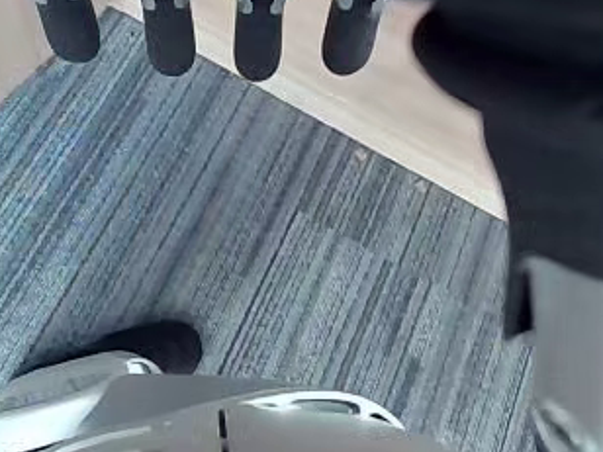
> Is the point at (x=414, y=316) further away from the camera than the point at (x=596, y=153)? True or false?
True.
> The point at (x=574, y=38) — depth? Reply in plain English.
It's 46 mm away.
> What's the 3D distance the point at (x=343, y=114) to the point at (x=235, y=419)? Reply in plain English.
approx 627 mm
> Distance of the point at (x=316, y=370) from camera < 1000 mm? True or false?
True.
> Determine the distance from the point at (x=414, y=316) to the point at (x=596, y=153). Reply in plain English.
My estimate is 670 mm.
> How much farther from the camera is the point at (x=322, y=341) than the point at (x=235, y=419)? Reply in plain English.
It's 563 mm deeper.
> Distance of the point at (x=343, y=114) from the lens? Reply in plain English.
It's about 698 mm away.
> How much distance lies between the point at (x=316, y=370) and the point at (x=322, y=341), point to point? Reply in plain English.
Looks like 31 mm.
